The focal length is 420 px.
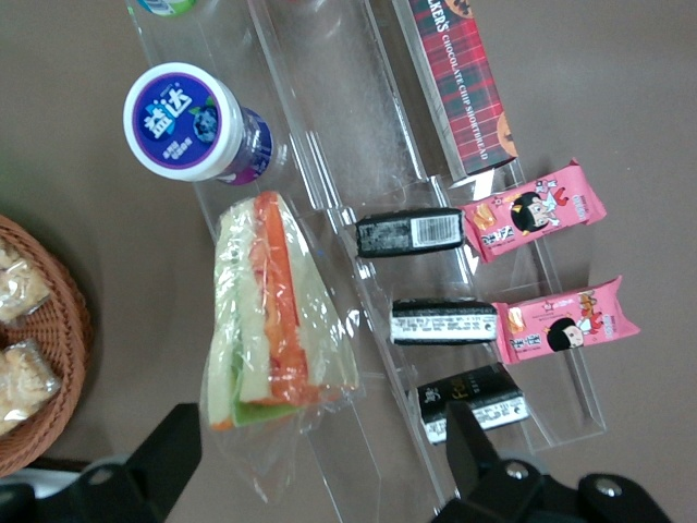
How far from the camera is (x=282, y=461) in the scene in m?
0.229

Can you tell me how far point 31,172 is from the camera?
17.60 inches

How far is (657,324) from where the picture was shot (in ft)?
1.384

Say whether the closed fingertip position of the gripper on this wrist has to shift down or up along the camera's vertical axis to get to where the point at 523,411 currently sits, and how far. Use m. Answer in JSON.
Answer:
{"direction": "down", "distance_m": 0.052}

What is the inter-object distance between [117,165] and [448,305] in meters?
0.372

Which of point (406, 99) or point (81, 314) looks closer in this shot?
point (406, 99)

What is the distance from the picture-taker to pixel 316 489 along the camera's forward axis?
1.528 ft

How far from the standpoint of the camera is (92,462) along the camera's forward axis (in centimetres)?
47.8

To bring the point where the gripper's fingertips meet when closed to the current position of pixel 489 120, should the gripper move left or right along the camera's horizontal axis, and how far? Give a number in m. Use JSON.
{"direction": "right", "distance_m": 0.109}

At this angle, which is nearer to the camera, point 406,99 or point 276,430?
point 276,430

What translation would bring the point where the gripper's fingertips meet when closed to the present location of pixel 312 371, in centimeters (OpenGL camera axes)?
(-1.0, 0.0, -5.0)

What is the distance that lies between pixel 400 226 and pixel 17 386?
424mm

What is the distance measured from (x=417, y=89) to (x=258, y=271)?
26.2 cm

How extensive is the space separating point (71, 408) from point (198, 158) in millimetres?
351

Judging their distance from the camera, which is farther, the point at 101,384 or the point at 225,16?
the point at 101,384

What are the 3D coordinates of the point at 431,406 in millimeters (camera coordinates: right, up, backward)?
(58, -107, -308)

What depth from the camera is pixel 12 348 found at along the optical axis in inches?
16.57

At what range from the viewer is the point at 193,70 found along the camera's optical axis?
197 millimetres

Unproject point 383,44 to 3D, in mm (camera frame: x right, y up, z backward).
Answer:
(29, 209, -400)

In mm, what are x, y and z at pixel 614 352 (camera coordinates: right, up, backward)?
(269, -93, -427)

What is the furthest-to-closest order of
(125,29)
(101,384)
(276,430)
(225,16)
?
1. (101,384)
2. (125,29)
3. (225,16)
4. (276,430)

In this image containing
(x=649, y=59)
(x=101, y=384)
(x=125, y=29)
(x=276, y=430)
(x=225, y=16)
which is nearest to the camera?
(x=276, y=430)

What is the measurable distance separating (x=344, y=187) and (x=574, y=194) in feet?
0.676

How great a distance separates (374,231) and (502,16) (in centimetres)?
27.5

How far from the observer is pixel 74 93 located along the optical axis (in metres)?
0.435

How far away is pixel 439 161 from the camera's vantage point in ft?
1.327

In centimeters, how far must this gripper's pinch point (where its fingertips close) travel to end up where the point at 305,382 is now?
4.6
